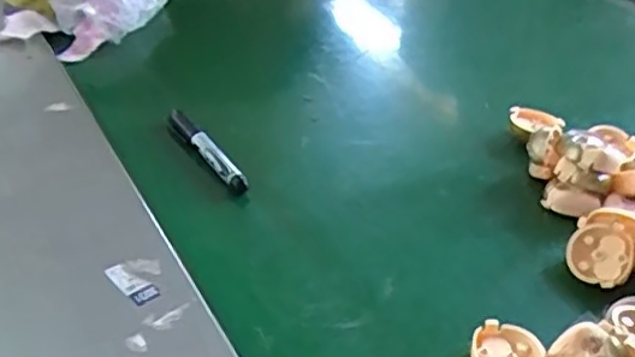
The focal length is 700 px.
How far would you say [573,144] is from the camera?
60.9cm

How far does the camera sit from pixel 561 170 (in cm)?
61.2

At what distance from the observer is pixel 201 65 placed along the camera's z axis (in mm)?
1087

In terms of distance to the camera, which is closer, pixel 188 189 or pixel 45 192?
pixel 45 192

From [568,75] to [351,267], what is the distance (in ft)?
1.402

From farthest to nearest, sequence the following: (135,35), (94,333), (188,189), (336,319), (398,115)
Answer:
(135,35)
(398,115)
(188,189)
(336,319)
(94,333)

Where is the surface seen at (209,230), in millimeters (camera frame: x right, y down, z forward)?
(-89, 43, 579)

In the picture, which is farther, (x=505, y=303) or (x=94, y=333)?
(x=505, y=303)

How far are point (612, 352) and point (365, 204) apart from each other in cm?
23.0

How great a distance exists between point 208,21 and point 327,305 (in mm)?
598

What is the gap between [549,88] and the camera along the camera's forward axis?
0.796 meters

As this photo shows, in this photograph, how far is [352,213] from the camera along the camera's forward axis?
1.933 feet

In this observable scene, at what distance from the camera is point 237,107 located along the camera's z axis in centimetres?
117.8

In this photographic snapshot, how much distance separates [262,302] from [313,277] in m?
0.045

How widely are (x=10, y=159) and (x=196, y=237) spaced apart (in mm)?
160

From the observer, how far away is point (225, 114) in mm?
1148

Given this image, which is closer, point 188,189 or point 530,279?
point 530,279

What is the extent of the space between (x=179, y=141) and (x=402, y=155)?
214 millimetres

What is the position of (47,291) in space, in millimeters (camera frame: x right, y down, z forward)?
(-184, 77, 479)

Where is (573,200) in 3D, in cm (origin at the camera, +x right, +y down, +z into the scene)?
(21.9, 1.8, 60.3)

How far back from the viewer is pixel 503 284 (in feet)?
1.769

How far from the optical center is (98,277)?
0.489 metres

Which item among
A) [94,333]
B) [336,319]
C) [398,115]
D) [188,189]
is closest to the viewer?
[94,333]
